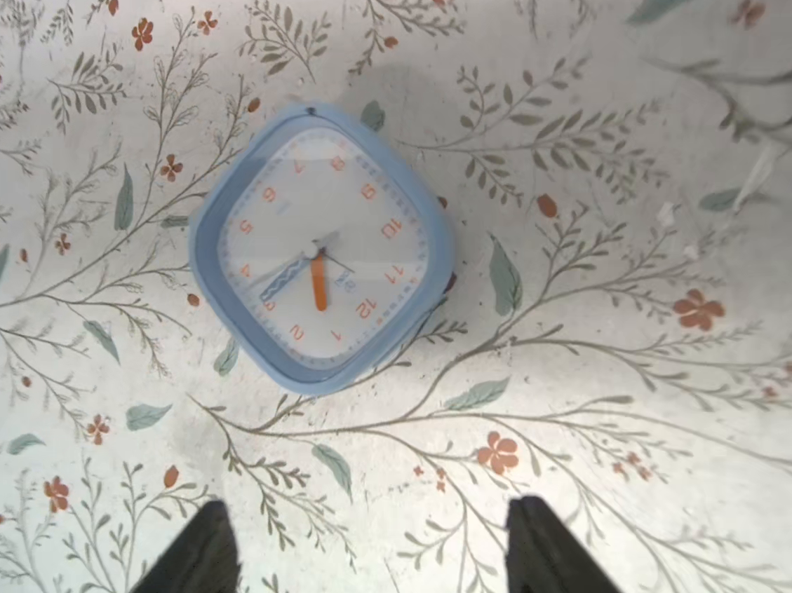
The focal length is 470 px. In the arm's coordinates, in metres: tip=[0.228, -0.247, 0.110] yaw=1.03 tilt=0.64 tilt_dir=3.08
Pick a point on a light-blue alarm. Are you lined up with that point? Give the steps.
Light-blue alarm: pixel (322, 249)
Spot straight below the gripper: (448, 409)
Gap right in the picture ≈ -0.053 m
Gap up in the picture ≈ 0.063 m
Picture right, in the arm's axes = (cos(yaw), sin(yaw)) = (cos(1.03), sin(1.03)) = (0.515, 0.857)
Picture up, in the arm's axes = (-sin(yaw), cos(yaw)) = (-0.857, 0.515)
Move = gap right × picture right + gap up × picture up = -0.053 × (0.515, 0.857) + 0.063 × (-0.857, 0.515) = (-0.081, -0.013) m
Target = tip + move = (0.228, -0.247) + (-0.081, -0.013) = (0.147, -0.260) m
Length of the move = √((-0.081)² + (-0.013)²) = 0.082 m
Lined up (within 0.02 m)? 0.082 ≥ 0.02, so no
